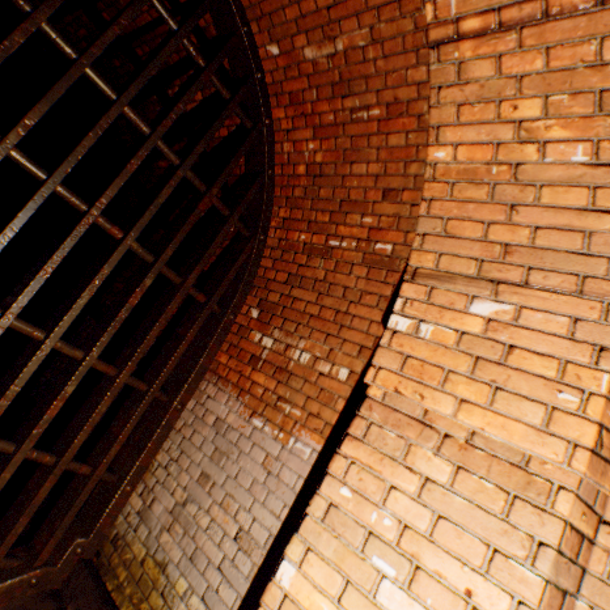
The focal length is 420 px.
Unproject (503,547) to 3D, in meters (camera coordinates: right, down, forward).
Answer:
(0.66, 0.80, 1.45)

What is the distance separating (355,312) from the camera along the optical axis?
301 cm

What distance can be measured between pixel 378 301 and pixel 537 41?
5.63 feet

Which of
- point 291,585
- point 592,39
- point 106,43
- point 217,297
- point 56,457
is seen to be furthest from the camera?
point 217,297

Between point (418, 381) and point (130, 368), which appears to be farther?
point (130, 368)

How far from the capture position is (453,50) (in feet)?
5.67

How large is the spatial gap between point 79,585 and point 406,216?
3.50 m

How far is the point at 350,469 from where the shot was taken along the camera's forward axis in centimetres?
183

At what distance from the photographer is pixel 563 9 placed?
4.70 feet

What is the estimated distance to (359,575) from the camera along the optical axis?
162 cm

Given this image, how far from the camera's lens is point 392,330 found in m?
2.01

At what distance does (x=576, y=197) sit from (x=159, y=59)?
8.98 feet

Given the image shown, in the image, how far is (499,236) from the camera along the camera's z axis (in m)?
1.77

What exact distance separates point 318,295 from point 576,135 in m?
2.03

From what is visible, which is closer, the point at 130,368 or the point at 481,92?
the point at 481,92

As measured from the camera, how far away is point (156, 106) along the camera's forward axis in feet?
15.7

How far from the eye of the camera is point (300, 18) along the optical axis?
290cm

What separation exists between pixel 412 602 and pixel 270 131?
3.35 metres

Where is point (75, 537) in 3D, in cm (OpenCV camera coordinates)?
(-172, 173, 319)

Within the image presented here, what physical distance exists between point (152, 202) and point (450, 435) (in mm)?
2538

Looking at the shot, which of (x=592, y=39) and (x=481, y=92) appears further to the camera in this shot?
(x=481, y=92)

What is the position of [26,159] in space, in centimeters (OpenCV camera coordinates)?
(-171, -90, 250)

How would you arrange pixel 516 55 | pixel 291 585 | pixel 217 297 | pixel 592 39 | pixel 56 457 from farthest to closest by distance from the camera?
pixel 217 297, pixel 56 457, pixel 291 585, pixel 516 55, pixel 592 39
